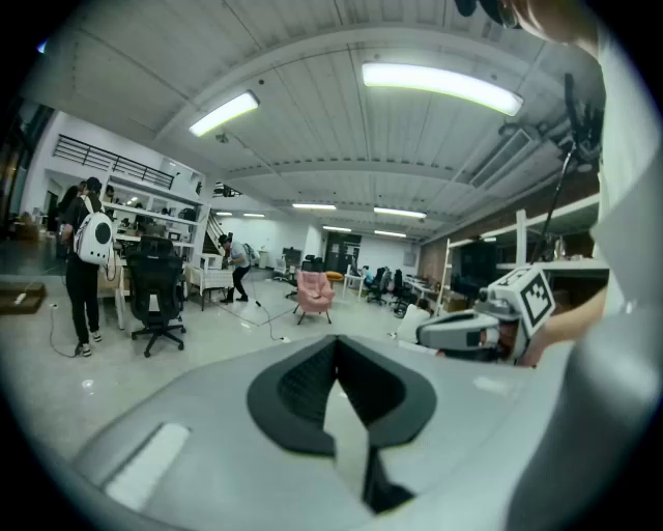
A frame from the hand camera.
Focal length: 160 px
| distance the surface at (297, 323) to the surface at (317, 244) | 130.0 in |
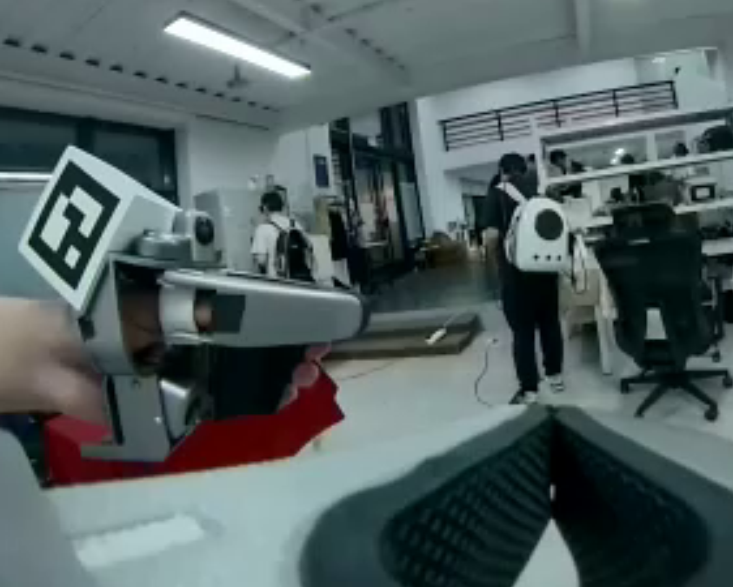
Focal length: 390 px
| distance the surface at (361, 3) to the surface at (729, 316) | 151.5 in |
